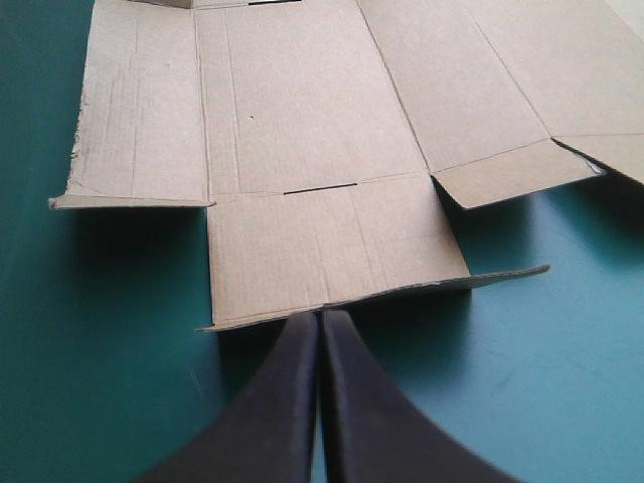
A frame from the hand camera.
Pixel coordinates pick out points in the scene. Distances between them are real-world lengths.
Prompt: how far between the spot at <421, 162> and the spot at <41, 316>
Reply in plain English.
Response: Around 0.301m.

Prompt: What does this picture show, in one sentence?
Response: It shows a flattened cardboard box lying open on a teal surface, with dark gripper fingers in the foreground.

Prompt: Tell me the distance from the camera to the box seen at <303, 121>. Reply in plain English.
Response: 0.443m.

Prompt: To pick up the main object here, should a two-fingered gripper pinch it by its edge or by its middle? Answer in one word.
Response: Edge

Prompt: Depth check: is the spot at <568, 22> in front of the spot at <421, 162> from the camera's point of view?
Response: no

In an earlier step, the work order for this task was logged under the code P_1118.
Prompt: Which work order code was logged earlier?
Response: The work order code logged earlier was P_1118.

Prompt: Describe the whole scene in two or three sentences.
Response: An unfolded piece of tan cardboard with creases, slots and flaps lies on a dark teal surface. Some of its flaps are lifted slightly at the near side, and it runs out of view at the top and right. Dark, blurry gripper fingers reach in from the bottom of the view.

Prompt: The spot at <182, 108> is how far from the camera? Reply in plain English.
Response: 0.451m from the camera.

